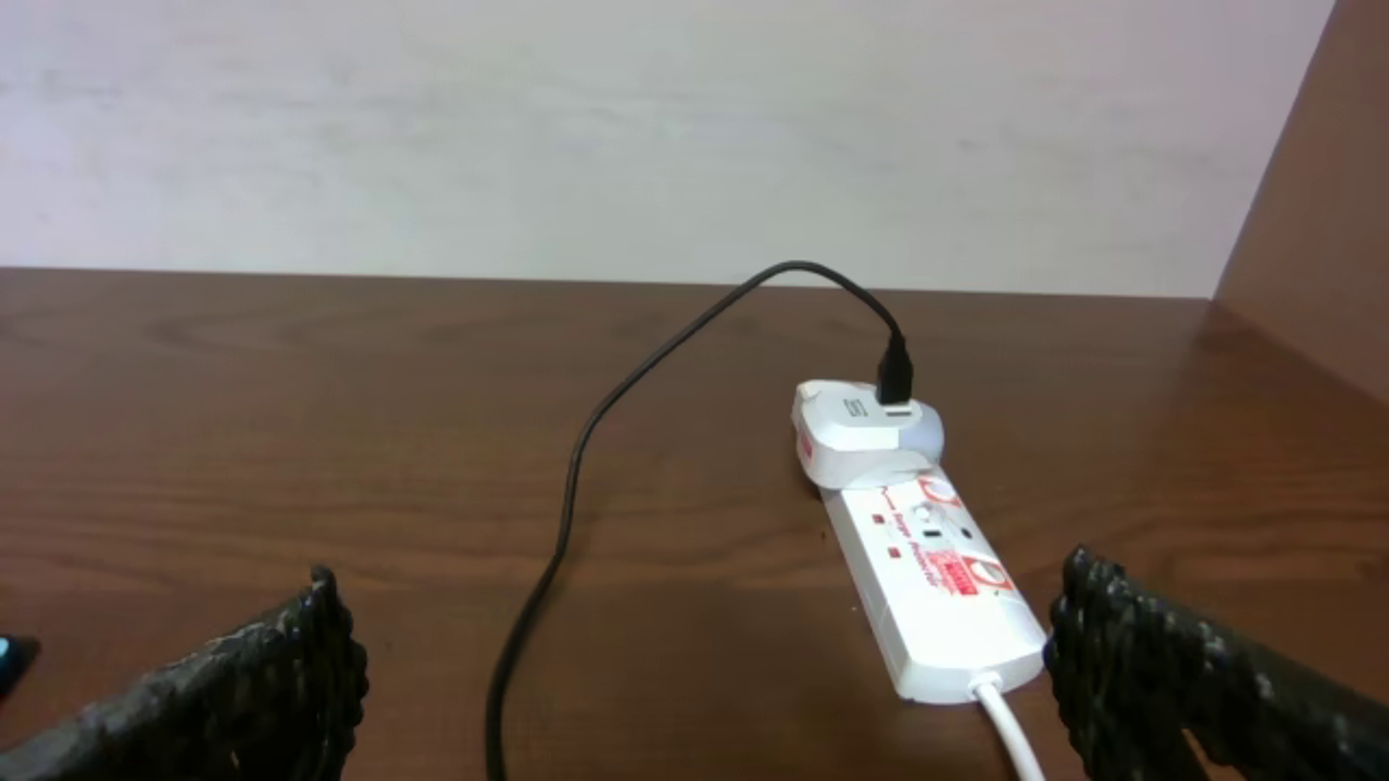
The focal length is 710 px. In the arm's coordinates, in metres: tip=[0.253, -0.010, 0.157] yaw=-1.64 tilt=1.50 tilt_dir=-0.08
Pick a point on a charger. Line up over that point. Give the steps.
Charger: pixel (849, 428)
Spot straight below the gripper: below the picture
Offset right in the picture ≈ 0.084 m
Offset up in the picture ≈ 0.225 m
Picture right, in the arm's axes = (cos(yaw), sin(yaw)) = (cos(-1.64), sin(-1.64)) = (-0.069, -0.998)
Picture up, in the arm's axes = (-sin(yaw), cos(yaw)) = (0.998, -0.069)
Move = offset right × picture right + offset up × picture up = 0.084 × (-0.069, -0.998) + 0.225 × (0.998, -0.069) = (0.219, -0.099) m
Goal = tip + move = (0.253, -0.010) + (0.219, -0.099) = (0.472, -0.109) m
Distance to move = √(0.219² + (-0.099)²) = 0.240 m
Lined up already (within 0.02 m)? 0.240 ≥ 0.02, so no
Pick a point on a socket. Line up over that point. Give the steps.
Socket: pixel (923, 565)
Spot straight below the gripper: below the picture
Offset right in the picture ≈ 0.111 m
Offset up in the picture ≈ 0.168 m
Picture right, in the arm's axes = (cos(yaw), sin(yaw)) = (cos(-1.64), sin(-1.64)) = (-0.069, -0.998)
Picture up, in the arm's axes = (-sin(yaw), cos(yaw)) = (0.998, -0.069)
Move = offset right × picture right + offset up × picture up = 0.111 × (-0.069, -0.998) + 0.168 × (0.998, -0.069) = (0.160, -0.122) m
Goal = tip + move = (0.253, -0.010) + (0.160, -0.122) = (0.413, -0.132) m
Distance to move = √(0.160² + (-0.122)²) = 0.201 m
Lined up already (within 0.02 m)? 0.201 ≥ 0.02, so no
